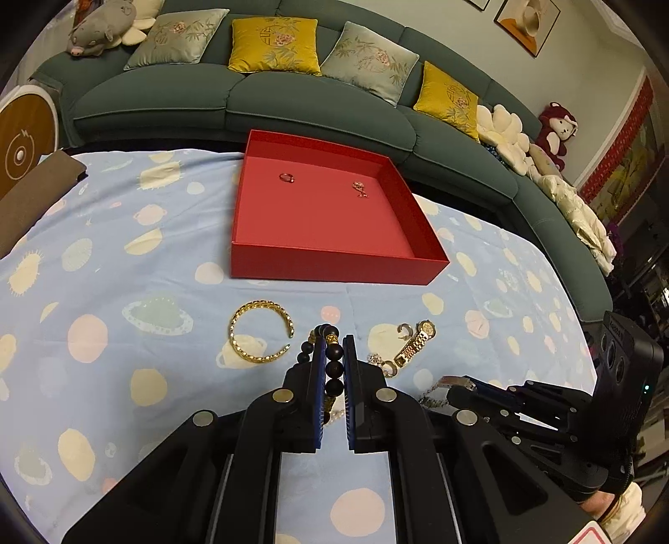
am i right that pixel (437, 333) is further from camera than pixel (297, 122)
Answer yes or no.
No
Is the distance from the camera to pixel (142, 214) smaller than the distance from the camera to pixel (396, 219)? Answer yes or no.
Yes
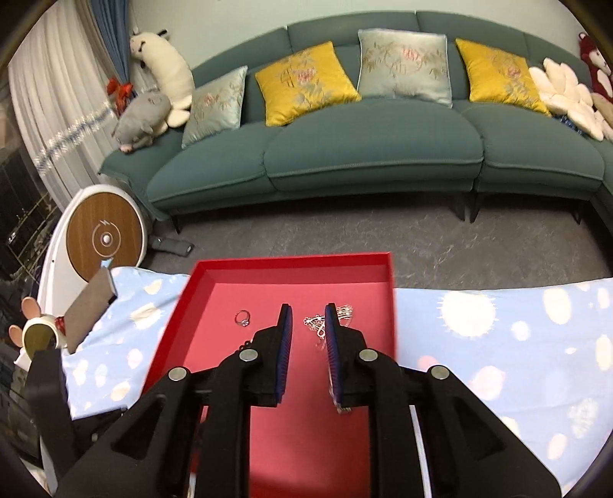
am i right that pixel (126, 190) is further from camera than pixel (423, 134)
Answer yes or no.
Yes
Is the distance from the camera to pixel (115, 214) smaller than the distance from the camera to pixel (297, 439)? Answer yes or no.
No
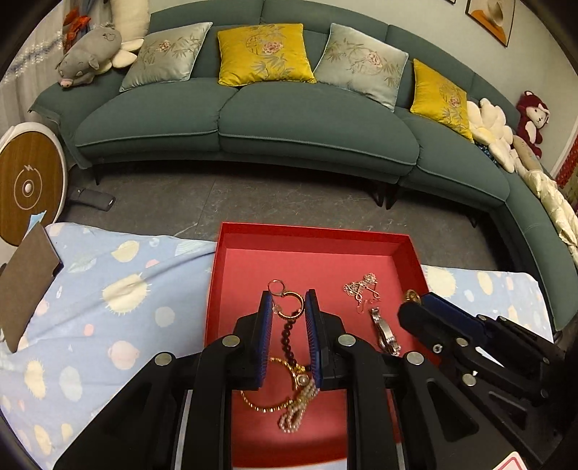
am i right that pixel (438, 94) is further from camera than pixel (400, 243)
Answer yes or no.
Yes
Is the distance from the camera to pixel (154, 193) smaller than the distance from the camera to pixel (212, 263)? Answer yes or no.
No
